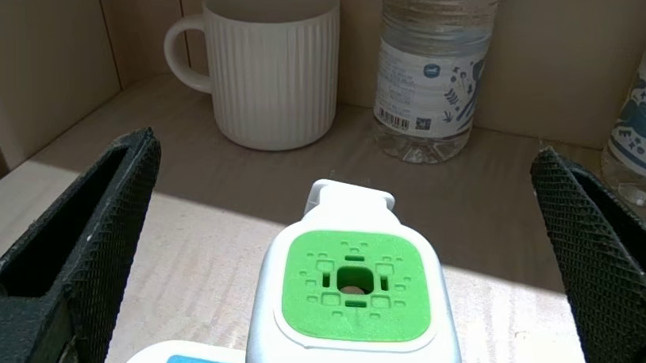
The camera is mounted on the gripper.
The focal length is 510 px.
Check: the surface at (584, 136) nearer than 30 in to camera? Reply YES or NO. YES
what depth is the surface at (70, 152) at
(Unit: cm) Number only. 36
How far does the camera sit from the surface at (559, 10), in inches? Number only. 13
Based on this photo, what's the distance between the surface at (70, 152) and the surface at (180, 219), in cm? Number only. 12
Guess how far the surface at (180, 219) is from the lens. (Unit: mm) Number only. 305
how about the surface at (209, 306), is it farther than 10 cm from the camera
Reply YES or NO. YES
